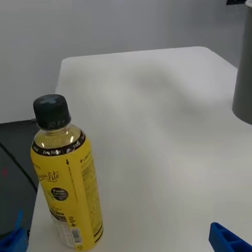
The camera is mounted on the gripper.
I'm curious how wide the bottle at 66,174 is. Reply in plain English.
The true width of the bottle at 66,174 is 0.059 m.

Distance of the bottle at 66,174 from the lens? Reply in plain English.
The bottle at 66,174 is at a depth of 0.240 m.

